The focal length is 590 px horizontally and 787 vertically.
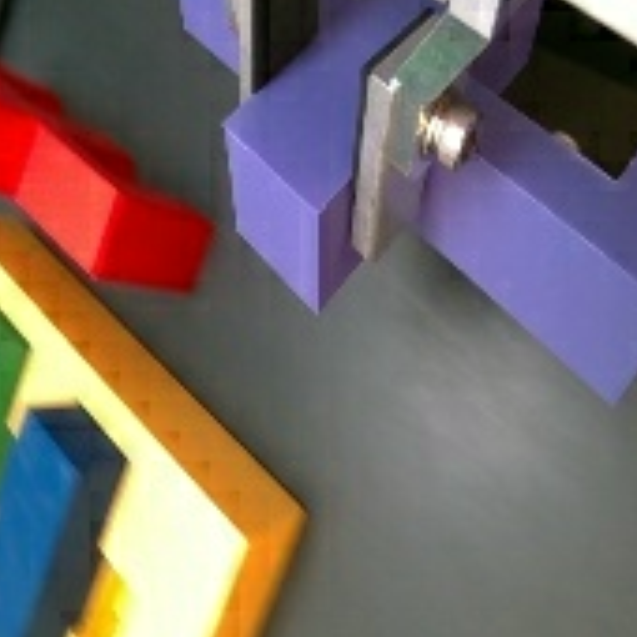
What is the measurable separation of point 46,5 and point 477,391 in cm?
31.8

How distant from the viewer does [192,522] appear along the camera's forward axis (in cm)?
23.3

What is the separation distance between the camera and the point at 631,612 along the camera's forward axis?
216 mm

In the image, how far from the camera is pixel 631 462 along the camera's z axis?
21.8 centimetres

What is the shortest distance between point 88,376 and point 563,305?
0.202 m

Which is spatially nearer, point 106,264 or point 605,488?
point 605,488

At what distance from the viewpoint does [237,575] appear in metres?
0.228

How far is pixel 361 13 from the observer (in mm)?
163

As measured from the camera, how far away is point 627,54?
208 mm

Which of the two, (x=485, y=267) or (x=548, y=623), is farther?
(x=548, y=623)

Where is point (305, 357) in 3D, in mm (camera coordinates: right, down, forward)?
(-6, 13, 274)

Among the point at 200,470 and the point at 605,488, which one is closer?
the point at 605,488

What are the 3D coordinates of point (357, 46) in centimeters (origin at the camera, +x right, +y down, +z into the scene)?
(1.1, -5.5, 15.7)

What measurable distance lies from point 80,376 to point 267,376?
0.283 feet

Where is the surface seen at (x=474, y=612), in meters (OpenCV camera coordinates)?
(0.061, 0.087, 0.239)

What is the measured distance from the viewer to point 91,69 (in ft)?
1.119

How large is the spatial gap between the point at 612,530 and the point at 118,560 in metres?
0.196

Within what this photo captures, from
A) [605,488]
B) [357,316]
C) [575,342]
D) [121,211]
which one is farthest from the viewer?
[357,316]

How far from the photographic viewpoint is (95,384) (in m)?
0.258

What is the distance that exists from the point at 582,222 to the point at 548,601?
0.450 feet

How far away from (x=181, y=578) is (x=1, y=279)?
0.151 metres

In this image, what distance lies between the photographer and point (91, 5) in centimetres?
34.4

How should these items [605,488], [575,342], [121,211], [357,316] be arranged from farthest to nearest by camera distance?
[357,316]
[121,211]
[605,488]
[575,342]
